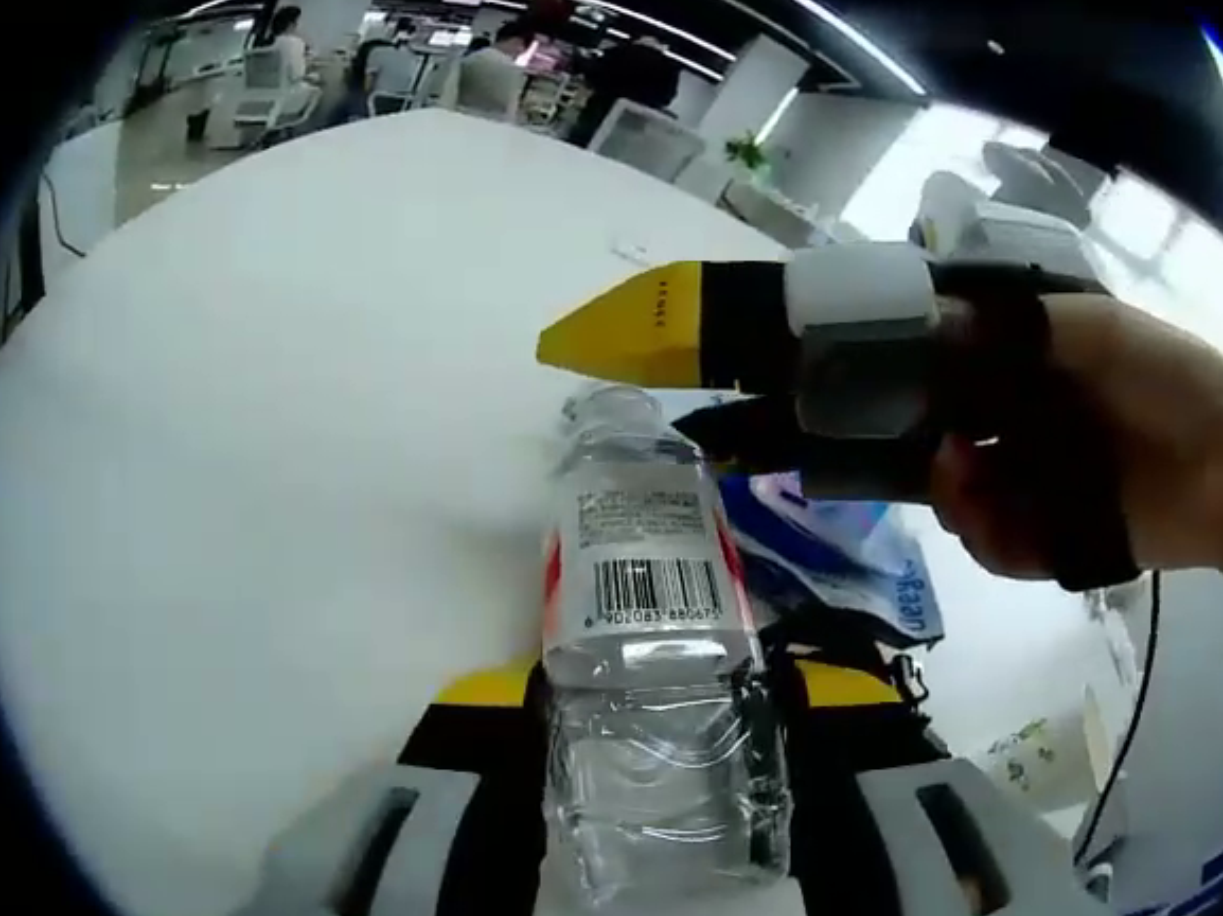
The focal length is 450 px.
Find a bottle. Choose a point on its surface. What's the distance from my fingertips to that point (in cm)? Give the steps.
Where the fingertips would meet: pixel (642, 651), depth ≈ 12.4 cm
Bottle: pixel (647, 607), depth ≈ 9.5 cm
Forward = object depth - fingertip depth = 9.5 - 12.4 = -2.9 cm
Right of the fingertips ≈ 0.2 cm
Down from the fingertips ≈ -2.2 cm
Straight-line distance = sqrt(forward^2 + right^2 + down^2) = sqrt((-2.9)^2 + 0.2^2 + (-2.2)^2) = 3.6 cm
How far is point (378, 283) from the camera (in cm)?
20.4
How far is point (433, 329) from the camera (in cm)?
20.1
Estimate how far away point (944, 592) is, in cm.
27.5
